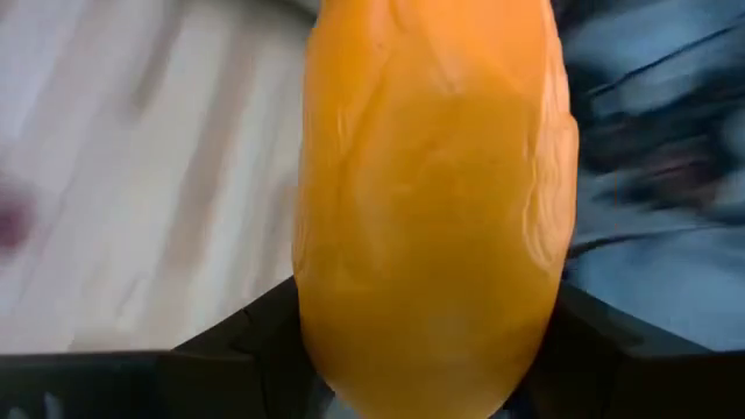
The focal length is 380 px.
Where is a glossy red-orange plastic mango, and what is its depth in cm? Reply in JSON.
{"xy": [435, 221], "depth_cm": 6.5}
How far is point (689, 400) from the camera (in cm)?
4.7
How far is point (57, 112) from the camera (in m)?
0.35
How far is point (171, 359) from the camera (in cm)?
3.9
